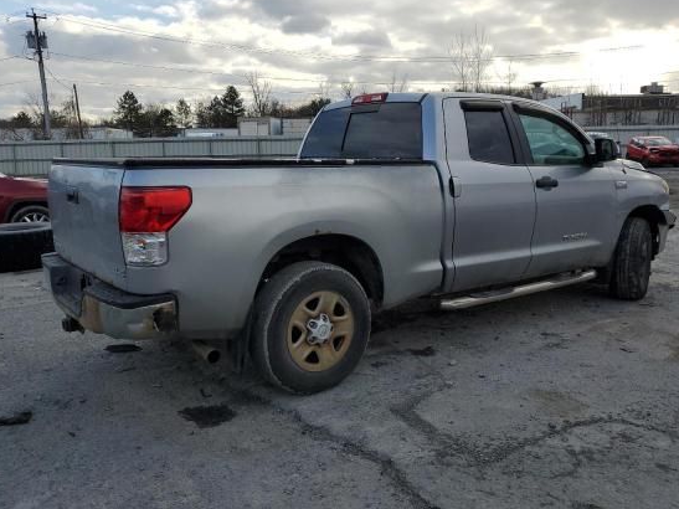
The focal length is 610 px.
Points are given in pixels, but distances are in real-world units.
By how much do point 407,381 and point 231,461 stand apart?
1355mm

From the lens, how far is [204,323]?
326cm

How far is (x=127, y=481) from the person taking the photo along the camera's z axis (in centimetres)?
280

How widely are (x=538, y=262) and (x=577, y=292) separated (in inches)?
63.8

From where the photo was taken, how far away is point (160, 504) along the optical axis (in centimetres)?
260

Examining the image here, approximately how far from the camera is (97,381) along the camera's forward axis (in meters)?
3.98

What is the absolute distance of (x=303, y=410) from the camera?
138 inches

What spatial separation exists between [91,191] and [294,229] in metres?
1.13

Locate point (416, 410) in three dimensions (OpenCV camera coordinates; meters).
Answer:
(0.44, 0.89, 3.47)

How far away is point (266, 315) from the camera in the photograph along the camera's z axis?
134 inches

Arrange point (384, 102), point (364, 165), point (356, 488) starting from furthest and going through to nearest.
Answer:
1. point (384, 102)
2. point (364, 165)
3. point (356, 488)

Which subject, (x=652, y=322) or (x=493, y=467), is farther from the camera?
(x=652, y=322)

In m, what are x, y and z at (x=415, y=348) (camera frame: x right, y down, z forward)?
(0.57, 0.70, 4.54)

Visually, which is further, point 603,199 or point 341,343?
point 603,199

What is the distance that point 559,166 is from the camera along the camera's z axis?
4.96 meters

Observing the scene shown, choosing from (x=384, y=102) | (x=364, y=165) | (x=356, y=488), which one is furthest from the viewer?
(x=384, y=102)

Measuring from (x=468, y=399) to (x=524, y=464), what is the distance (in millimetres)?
768

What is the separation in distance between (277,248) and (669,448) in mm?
2256

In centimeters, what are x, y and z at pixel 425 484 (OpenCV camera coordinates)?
(38, 103, 271)

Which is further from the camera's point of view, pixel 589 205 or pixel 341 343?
pixel 589 205

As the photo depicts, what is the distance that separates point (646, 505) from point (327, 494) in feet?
4.40

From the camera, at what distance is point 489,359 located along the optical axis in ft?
14.0

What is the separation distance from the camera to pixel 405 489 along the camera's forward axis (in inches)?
105
